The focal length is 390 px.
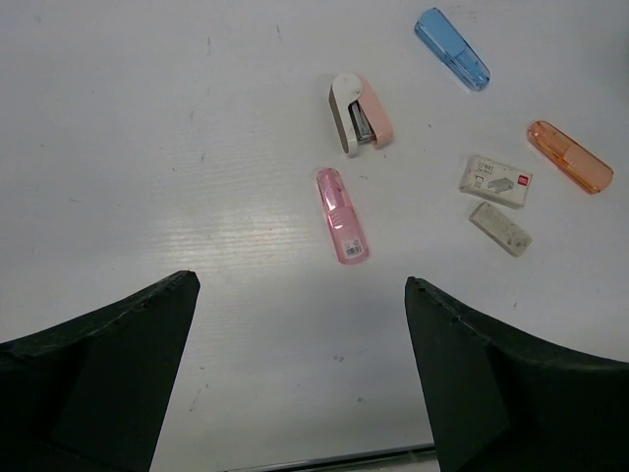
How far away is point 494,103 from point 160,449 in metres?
0.424

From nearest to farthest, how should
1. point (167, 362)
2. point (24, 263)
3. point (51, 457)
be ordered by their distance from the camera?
1. point (51, 457)
2. point (167, 362)
3. point (24, 263)

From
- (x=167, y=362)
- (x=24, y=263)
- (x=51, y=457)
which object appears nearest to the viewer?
(x=51, y=457)

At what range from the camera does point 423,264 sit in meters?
0.341

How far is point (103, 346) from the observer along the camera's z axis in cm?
8.6

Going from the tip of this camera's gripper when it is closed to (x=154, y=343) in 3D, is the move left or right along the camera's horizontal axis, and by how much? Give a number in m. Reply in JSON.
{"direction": "left", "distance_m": 0.041}

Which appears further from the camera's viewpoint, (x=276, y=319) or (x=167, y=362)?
(x=276, y=319)

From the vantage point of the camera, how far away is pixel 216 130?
1.117 ft

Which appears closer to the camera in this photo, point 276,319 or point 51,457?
point 51,457

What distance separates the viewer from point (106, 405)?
0.087 metres

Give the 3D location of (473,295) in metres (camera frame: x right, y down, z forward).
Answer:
(0.141, 0.050, 0.341)

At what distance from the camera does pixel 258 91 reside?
1.129ft

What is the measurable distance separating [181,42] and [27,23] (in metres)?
0.136

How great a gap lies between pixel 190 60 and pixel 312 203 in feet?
0.553

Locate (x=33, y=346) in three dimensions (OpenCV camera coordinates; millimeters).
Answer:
(-55, 21, 75)

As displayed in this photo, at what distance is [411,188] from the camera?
34.5 cm

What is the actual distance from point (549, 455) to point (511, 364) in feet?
0.049

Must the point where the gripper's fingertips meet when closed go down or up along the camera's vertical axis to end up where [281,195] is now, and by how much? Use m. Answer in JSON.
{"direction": "up", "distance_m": 0.056}

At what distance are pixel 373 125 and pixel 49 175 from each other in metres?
0.283

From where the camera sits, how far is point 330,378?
0.332m

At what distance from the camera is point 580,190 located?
13.79 inches

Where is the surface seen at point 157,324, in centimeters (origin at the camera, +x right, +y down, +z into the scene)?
(-4.7, 2.5, 11.5)

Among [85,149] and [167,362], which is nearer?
[167,362]

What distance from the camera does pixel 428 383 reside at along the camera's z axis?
0.119 metres

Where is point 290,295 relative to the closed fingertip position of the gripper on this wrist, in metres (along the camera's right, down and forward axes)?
(-0.015, 0.032, 0.186)

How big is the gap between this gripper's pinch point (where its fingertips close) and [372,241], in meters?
0.200

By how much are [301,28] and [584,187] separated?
0.966ft
